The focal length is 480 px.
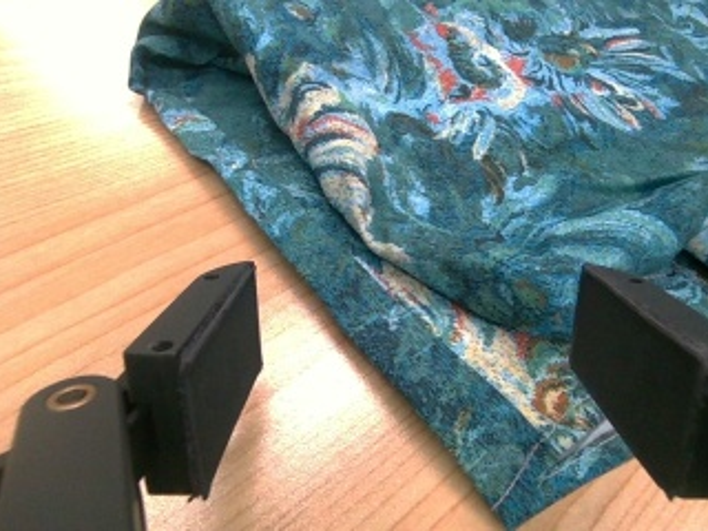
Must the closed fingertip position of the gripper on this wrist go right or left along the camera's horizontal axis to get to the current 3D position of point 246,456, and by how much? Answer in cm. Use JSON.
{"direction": "left", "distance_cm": 3.9}

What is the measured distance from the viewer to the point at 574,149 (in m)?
0.179

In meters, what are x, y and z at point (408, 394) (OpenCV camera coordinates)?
(0.013, 0.031, 0.116)

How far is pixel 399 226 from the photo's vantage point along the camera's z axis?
0.143m

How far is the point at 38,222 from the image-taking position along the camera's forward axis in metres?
0.141

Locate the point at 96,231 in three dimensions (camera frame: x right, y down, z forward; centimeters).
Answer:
(-7.4, -1.0, 14.2)

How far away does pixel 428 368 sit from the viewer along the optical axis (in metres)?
0.120

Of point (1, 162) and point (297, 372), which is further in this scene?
point (1, 162)

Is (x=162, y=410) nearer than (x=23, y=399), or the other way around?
(x=162, y=410)

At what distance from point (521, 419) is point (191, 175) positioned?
0.403 ft

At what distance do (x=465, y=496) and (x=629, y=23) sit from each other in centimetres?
25.5

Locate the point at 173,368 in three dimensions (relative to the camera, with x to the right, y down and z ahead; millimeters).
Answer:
(-24, 14, 65)

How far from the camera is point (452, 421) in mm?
113

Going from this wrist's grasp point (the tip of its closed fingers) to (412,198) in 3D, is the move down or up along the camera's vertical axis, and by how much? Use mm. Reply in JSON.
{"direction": "up", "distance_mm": 30}

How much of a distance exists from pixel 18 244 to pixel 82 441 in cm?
10.4

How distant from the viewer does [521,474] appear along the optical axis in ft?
0.362

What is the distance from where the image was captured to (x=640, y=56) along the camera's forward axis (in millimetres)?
224

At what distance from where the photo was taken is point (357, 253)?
0.469 ft

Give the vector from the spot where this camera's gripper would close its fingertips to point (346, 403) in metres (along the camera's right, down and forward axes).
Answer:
(-0.017, 0.027, 0.006)

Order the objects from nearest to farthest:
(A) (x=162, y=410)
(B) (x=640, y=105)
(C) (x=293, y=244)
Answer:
1. (A) (x=162, y=410)
2. (C) (x=293, y=244)
3. (B) (x=640, y=105)

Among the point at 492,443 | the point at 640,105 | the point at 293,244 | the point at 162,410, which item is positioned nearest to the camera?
the point at 162,410

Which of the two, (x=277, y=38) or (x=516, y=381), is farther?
(x=277, y=38)

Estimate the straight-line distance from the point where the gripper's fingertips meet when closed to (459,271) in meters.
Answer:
0.023

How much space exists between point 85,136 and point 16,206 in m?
0.034

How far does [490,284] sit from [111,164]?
12.4 cm

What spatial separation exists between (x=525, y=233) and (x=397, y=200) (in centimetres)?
4.2

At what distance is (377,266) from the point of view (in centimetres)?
14.0
